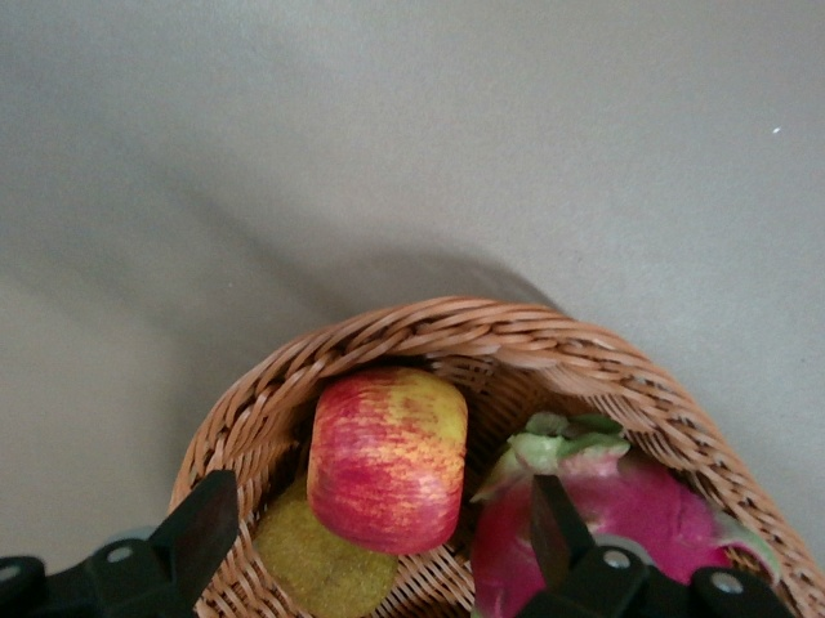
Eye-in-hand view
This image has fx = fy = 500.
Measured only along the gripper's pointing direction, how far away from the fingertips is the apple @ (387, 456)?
approximately 0.4 inches

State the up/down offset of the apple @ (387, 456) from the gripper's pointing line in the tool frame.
up 0.5 inches

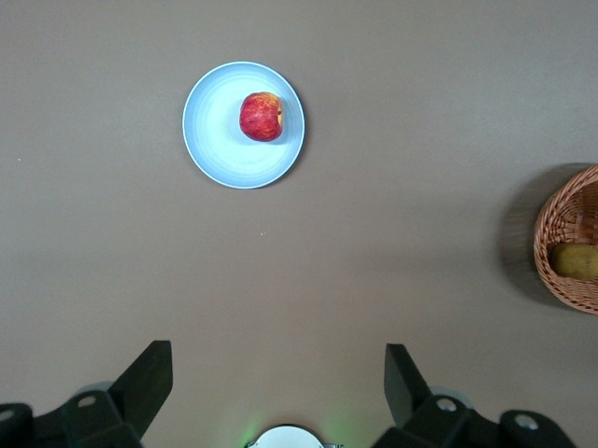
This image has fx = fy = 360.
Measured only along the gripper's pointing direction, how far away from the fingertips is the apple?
approximately 15.1 inches

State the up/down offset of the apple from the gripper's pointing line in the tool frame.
up 7.5 inches

